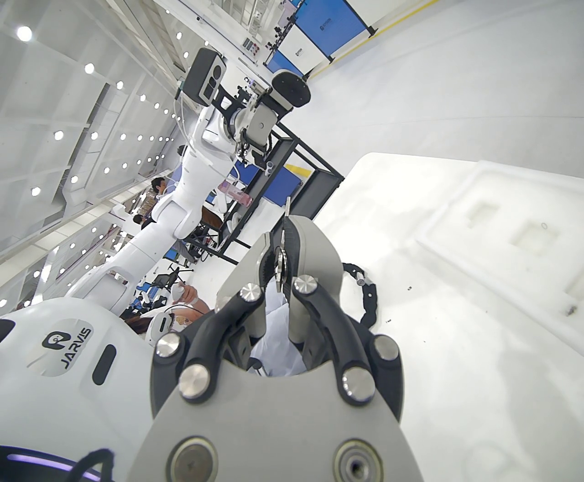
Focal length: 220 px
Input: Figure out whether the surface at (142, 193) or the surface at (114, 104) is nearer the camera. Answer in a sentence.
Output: Out of the surface at (114, 104) and the surface at (142, 193), closest to the camera is the surface at (114, 104).
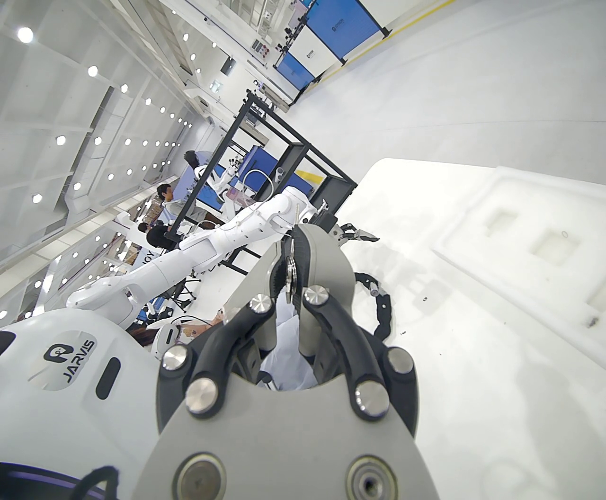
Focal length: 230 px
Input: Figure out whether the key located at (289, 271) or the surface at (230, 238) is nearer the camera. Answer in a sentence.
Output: Out of the surface at (230, 238) and the key located at (289, 271), closest to the camera is the key located at (289, 271).
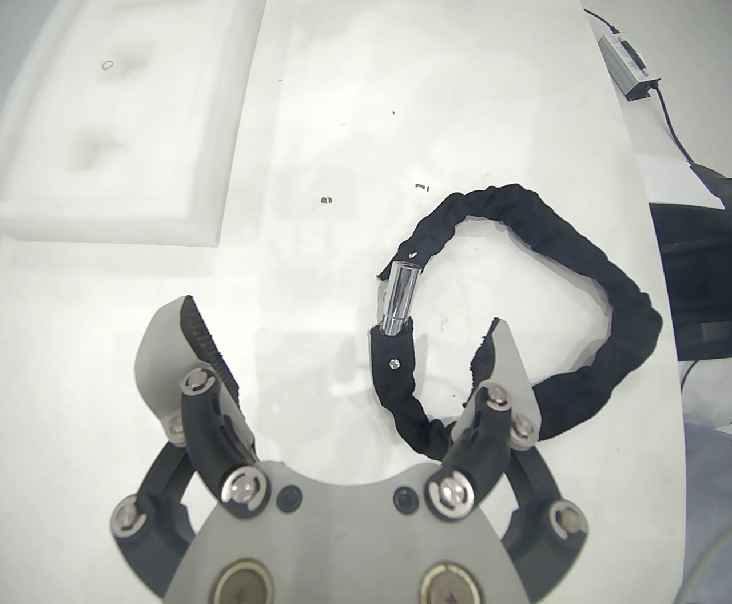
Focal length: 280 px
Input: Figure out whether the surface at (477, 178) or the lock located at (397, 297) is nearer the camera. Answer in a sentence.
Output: Out of the lock located at (397, 297) and the surface at (477, 178), closest to the camera is the lock located at (397, 297).
